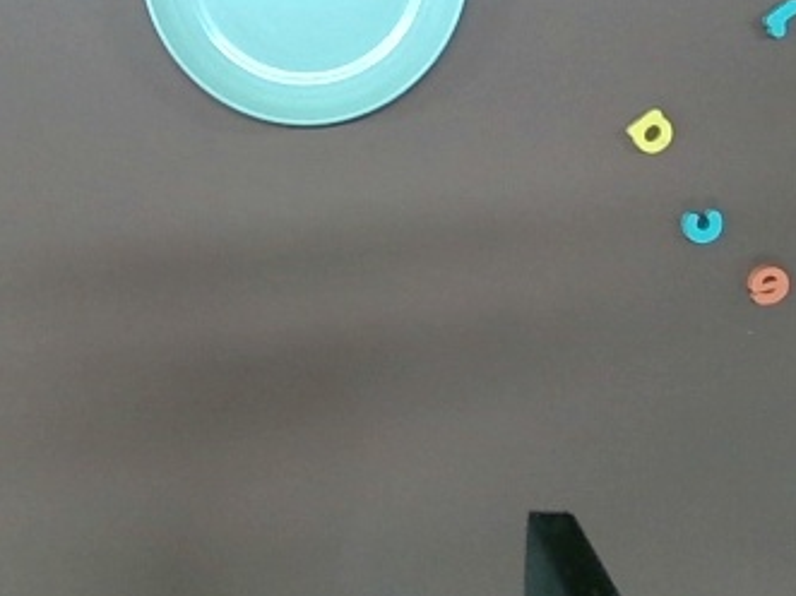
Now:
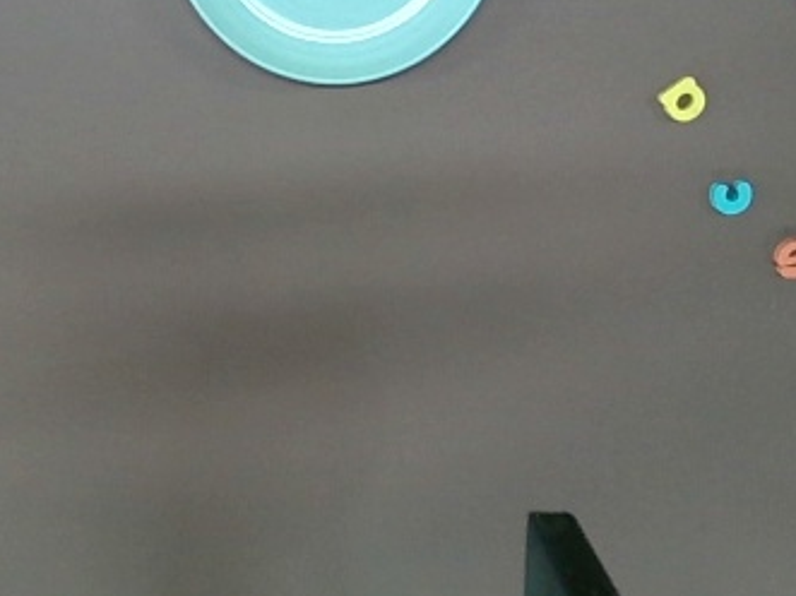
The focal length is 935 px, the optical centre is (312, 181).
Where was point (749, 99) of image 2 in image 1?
[715, 130]
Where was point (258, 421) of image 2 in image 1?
[244, 460]
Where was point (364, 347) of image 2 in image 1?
[347, 383]
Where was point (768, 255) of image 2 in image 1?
[742, 283]
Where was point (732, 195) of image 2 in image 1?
[703, 224]
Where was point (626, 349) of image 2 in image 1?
[606, 379]
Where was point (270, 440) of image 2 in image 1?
[257, 479]
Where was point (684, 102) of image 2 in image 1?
[652, 134]
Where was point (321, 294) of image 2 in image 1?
[302, 331]
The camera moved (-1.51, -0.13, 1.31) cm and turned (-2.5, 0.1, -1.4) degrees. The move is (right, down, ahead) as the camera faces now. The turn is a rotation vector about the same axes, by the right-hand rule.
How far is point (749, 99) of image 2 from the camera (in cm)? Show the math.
In image 1: (715, 130)
Lens distortion: small
With the camera's turn undone = (715, 130) rotated by (2.5, -0.1, 1.4) degrees = (716, 99)
Disparity in x = 716 - 749 = -33 px
Pixels from centre = 716 - 312 = 404 px
Depth = (focal length × move right - pixels from centre × move ahead) / disparity = (935 × (-1.51) - 404 × 1.31) / (-33) = (-1411.85 - 529.24) / (-33) = -1941.09 / (-33) = 58.8 cm
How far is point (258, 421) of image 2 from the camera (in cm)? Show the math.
In image 1: (244, 460)
Lens distortion: small
With the camera's turn undone = (244, 460) rotated by (2.5, -0.1, 1.4) degrees = (237, 414)
Disparity in x = 237 - 258 = -21 px
Pixels from centre = 237 - 312 = -75 px
Depth = (focal length × move right - pixels from centre × move ahead) / disparity = (935 × (-1.51) - (-75) × 1.31) / (-21) = (-1411.85 - (-98.25)) / (-21) = -1313.6 / (-21) = 62.6 cm
